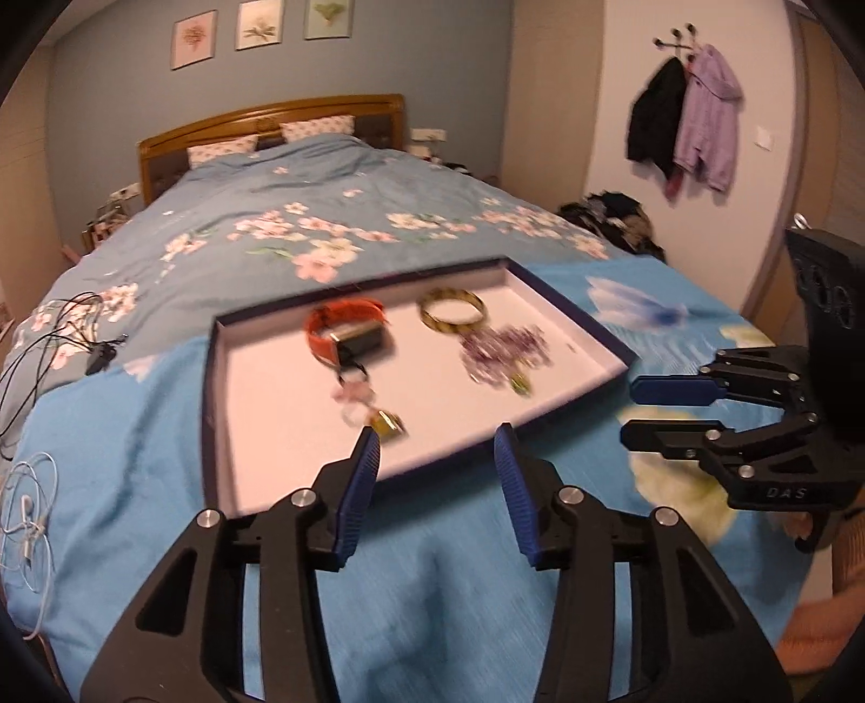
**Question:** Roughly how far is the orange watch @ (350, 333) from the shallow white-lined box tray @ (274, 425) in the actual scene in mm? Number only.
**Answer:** 85

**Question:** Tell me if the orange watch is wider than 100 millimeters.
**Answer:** no

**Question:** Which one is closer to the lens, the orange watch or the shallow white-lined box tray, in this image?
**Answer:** shallow white-lined box tray

